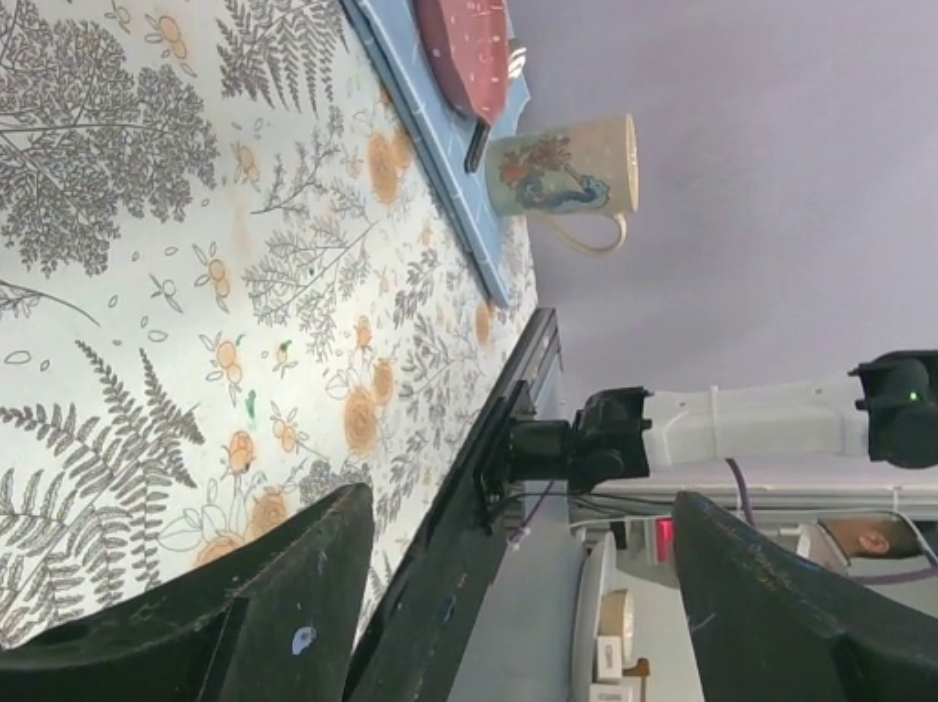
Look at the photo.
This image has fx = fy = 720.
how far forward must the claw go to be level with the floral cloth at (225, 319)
around 6.0 inches

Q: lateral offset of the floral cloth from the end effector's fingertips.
5.2 inches to the left

